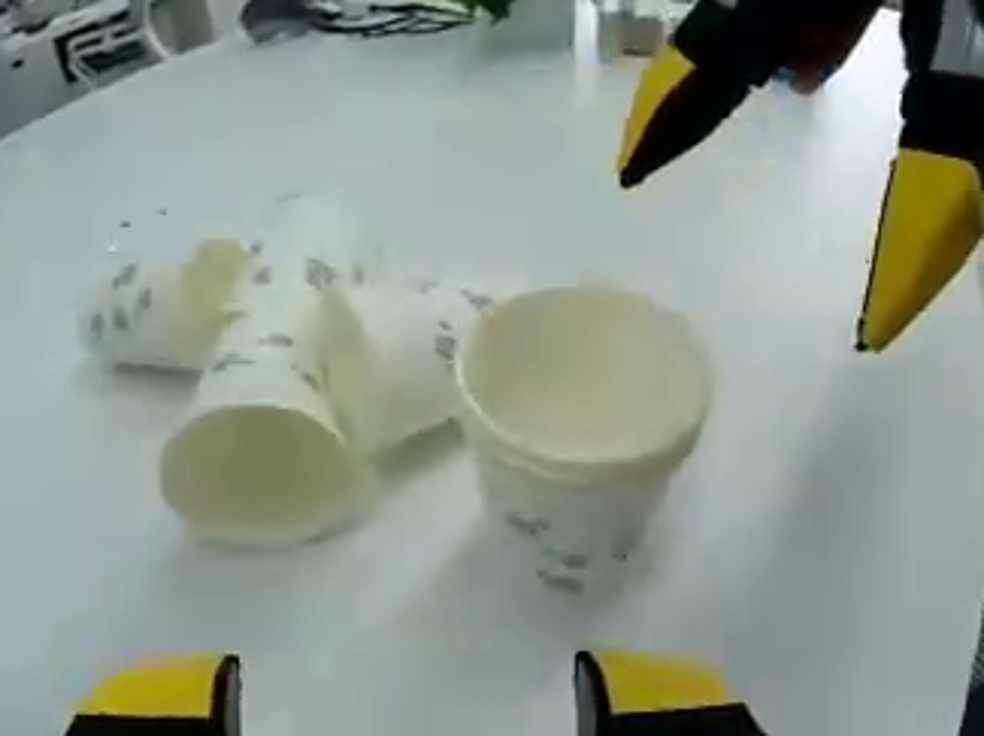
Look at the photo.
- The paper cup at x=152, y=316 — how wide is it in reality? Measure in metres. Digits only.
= 0.051
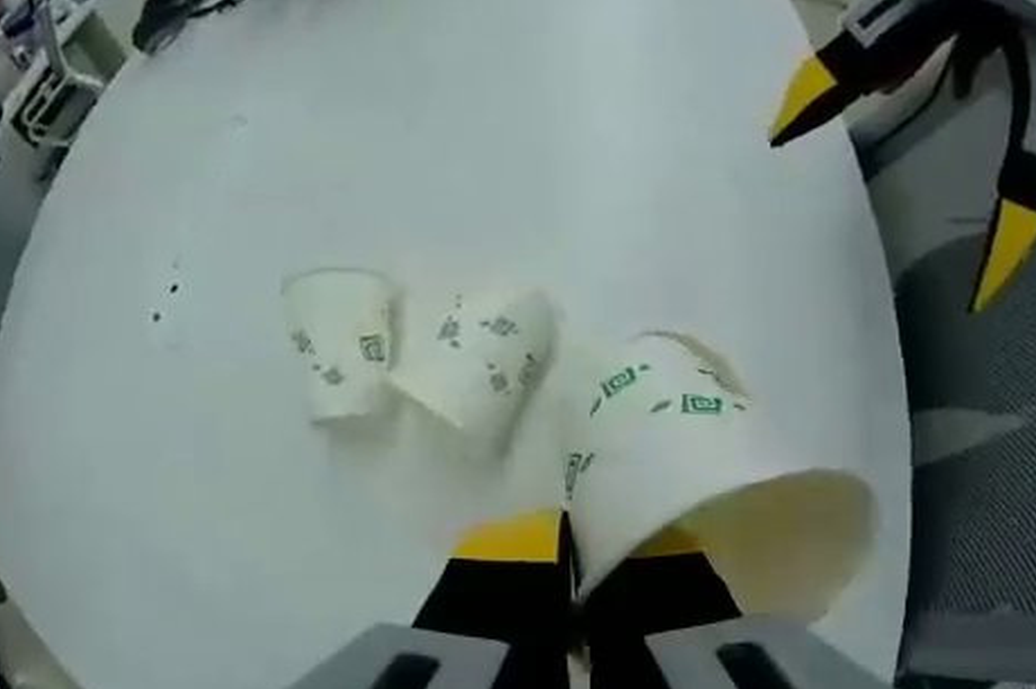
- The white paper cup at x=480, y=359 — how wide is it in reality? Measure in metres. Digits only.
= 0.062
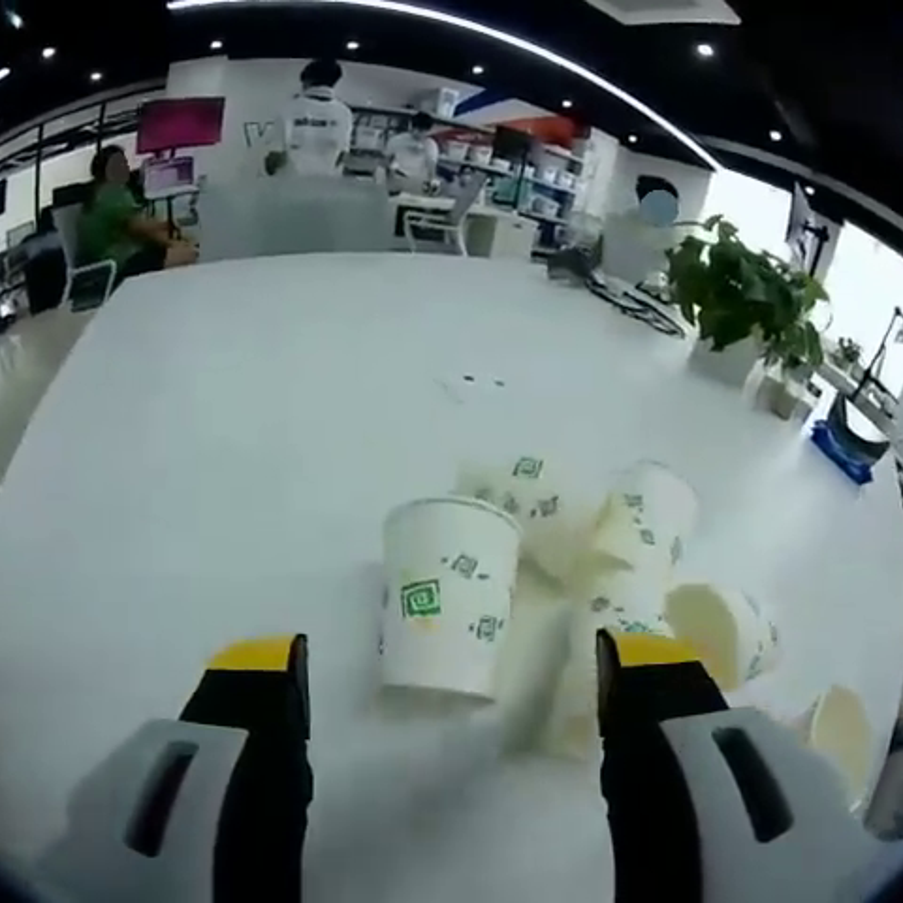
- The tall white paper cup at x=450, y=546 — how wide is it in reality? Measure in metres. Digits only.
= 0.052
